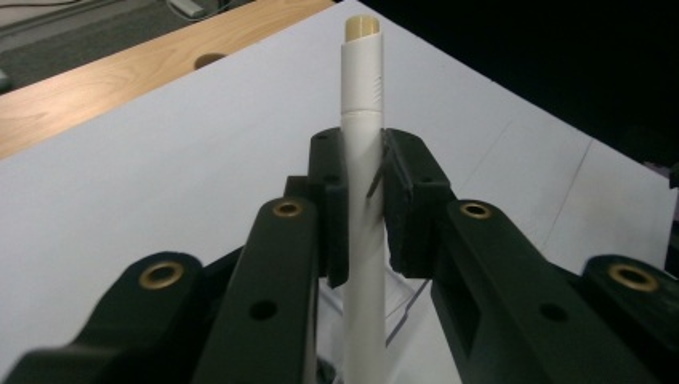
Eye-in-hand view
Q: What is the depth separation between point (x=31, y=130) and point (x=647, y=50), the farther of the two? Answer in mm.
A: 414 mm
Q: Work out how far point (x=271, y=63) is from the camera's viewpoint. Answer in mm.
A: 412 mm
Q: How far back from the lens is point (x=463, y=228)? Answer in mm.
A: 73 mm
Q: Depth check: is point (x=5, y=221) in front of point (x=623, y=138) from the camera's point of view?
A: yes
Q: How far into the scene is point (x=95, y=82), counting from the camera? Answer in mm.
A: 367 mm
Q: How much is the distance from point (x=31, y=130) to point (x=271, y=63)? Answer in mm.
A: 245 mm
Q: Roughly how far is point (x=623, y=138) from point (x=463, y=228) in the actual scene? Answer in mm.
A: 1051 mm
